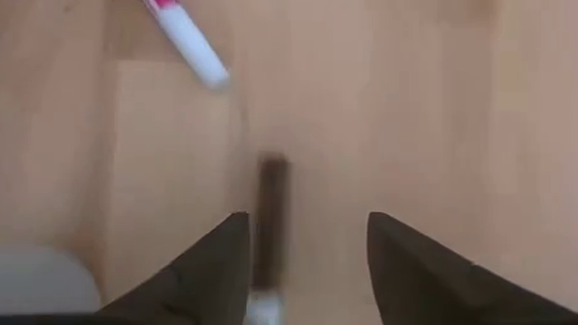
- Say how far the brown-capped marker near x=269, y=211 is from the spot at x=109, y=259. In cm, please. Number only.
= 5.8
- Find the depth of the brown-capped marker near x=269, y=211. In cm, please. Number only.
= 14.1
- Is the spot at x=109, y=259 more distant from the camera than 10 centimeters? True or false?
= true
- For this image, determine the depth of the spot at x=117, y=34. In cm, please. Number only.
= 14.3
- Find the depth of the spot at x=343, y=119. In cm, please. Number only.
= 14.4
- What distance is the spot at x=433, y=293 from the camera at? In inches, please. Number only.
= 2.9
